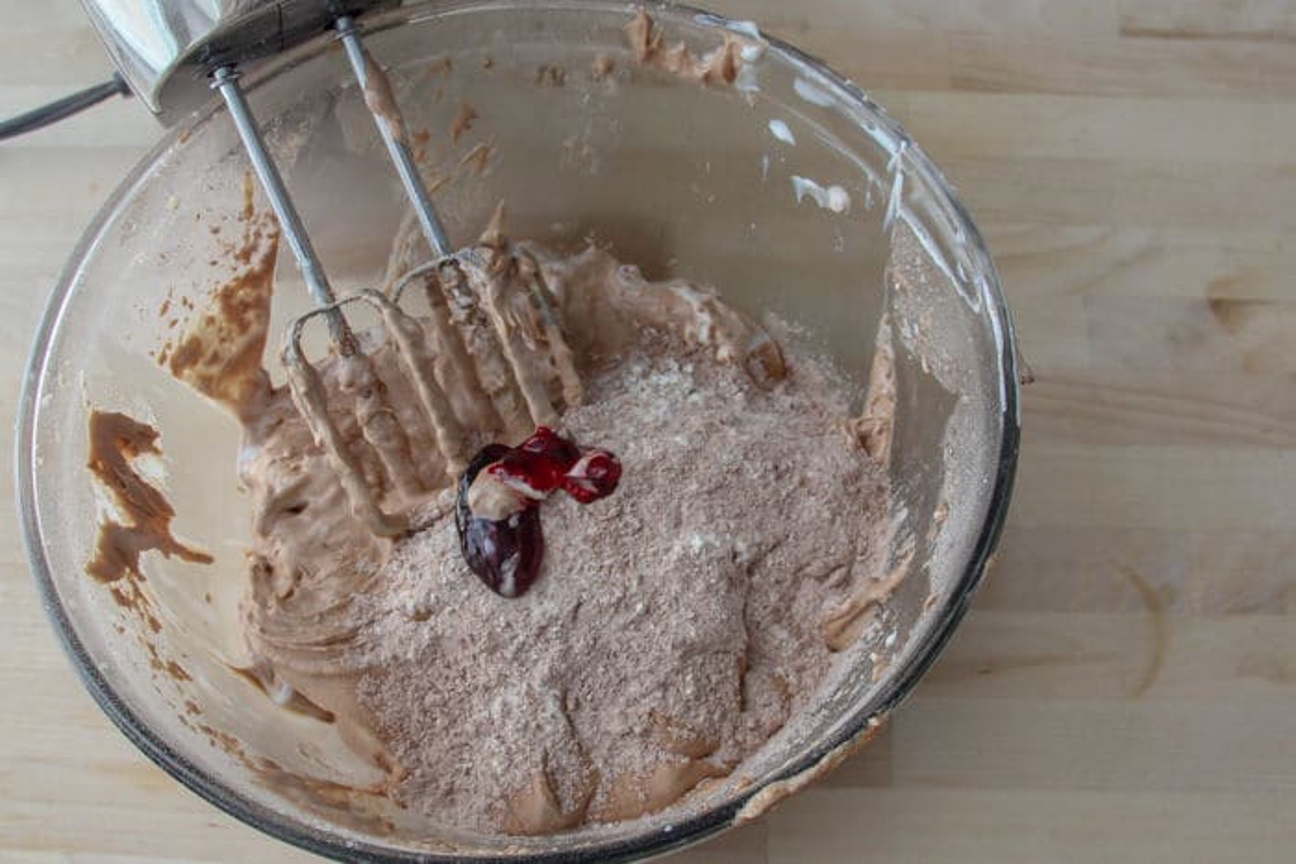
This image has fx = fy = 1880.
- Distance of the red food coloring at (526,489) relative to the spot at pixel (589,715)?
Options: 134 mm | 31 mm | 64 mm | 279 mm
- 64 mm
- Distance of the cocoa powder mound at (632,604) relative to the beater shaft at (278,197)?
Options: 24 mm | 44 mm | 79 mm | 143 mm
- 143 mm
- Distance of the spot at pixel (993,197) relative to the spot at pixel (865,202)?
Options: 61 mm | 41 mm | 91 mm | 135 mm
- 61 mm
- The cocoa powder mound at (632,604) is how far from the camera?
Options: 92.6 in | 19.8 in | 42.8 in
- 19.8 in
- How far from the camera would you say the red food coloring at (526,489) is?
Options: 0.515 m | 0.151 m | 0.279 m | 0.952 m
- 0.515 m
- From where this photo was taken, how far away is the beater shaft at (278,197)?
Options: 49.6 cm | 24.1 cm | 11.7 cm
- 49.6 cm
